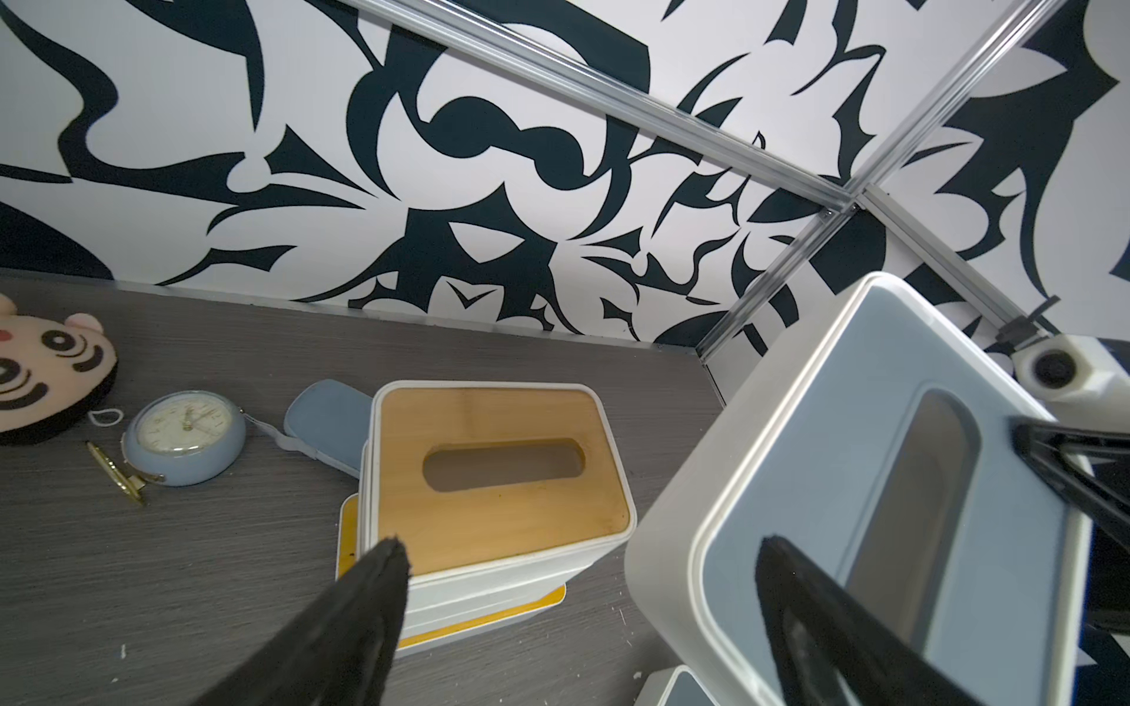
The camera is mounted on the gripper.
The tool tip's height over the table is 42.8 centimeters.
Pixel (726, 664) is 41.7 centimeters above the table.
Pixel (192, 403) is 5.2 centimeters above the table.
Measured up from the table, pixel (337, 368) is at 0.0 centimeters.
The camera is 52.1 centimeters above the table.
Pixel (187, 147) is 19.1 centimeters above the table.
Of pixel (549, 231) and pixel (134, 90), pixel (134, 90) is higher.
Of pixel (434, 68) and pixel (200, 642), pixel (434, 68) is higher.
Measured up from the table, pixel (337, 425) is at 3.9 centimeters.
